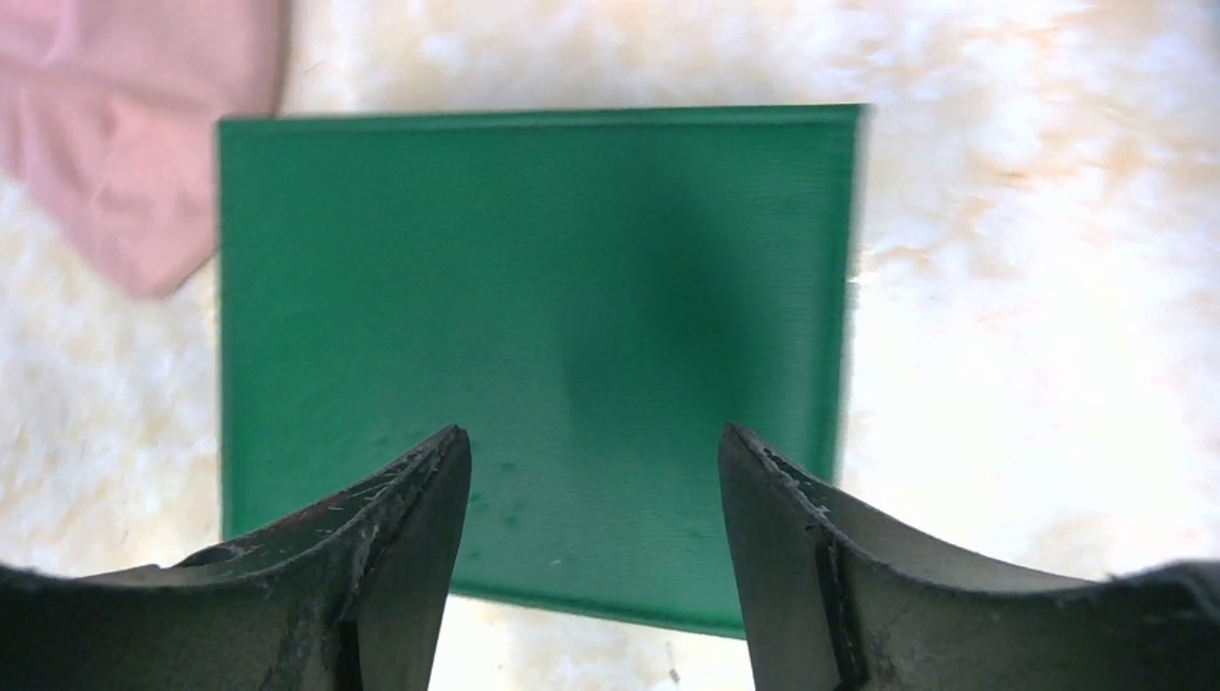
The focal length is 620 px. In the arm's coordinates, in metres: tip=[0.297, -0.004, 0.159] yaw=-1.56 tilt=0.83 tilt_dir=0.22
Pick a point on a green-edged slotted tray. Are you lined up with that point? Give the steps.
Green-edged slotted tray: pixel (553, 279)
Going straight down, the gripper lands at: (634, 403)
Offset right in the picture: about -0.028 m
Offset up in the picture: about 0.040 m
Picture right, in the arm's axes = (cos(yaw), sin(yaw)) = (cos(-1.56), sin(-1.56)) = (0.011, -1.000)
Picture up, in the arm's axes = (-sin(yaw), cos(yaw)) = (1.000, 0.011)
Move = offset right * picture right + offset up * picture up = -0.028 * (0.011, -1.000) + 0.040 * (1.000, 0.011) = (0.040, 0.028) m
Target = tip + move = (0.297, -0.004) + (0.040, 0.028) = (0.337, 0.024) m
Distance to move = sqrt(0.040^2 + 0.028^2) = 0.049 m
Lined up (within 0.02 m)? 0.049 >= 0.02, so no
